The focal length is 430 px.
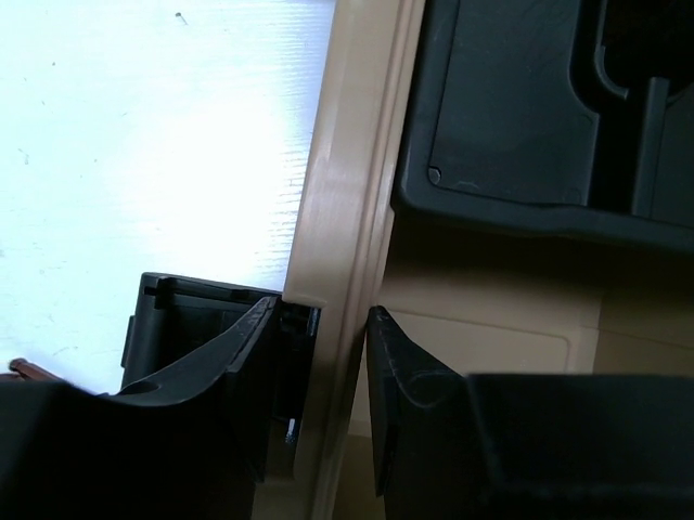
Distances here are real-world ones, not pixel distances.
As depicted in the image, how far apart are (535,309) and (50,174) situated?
13.25 inches

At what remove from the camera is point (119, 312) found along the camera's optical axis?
285 mm

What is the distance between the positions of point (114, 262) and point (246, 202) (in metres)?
0.097

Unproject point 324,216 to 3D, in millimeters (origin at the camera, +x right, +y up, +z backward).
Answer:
(-4, 15, -130)

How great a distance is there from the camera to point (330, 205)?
13.0 cm

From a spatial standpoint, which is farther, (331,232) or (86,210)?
(86,210)

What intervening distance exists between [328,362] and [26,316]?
0.252m

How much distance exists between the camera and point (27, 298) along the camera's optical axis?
279 mm

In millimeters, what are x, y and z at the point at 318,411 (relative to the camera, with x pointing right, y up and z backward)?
(-6, -45, -131)

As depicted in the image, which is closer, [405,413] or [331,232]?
[405,413]

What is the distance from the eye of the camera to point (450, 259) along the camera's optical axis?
0.934 feet

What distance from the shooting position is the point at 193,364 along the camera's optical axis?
0.090m

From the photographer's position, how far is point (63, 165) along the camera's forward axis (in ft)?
0.918

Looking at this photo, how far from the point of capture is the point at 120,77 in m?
0.283

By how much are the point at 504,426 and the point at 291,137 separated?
28.4cm

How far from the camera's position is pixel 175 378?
0.082 meters

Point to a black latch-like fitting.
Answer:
[196,309]

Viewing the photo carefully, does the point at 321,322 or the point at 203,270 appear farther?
the point at 203,270
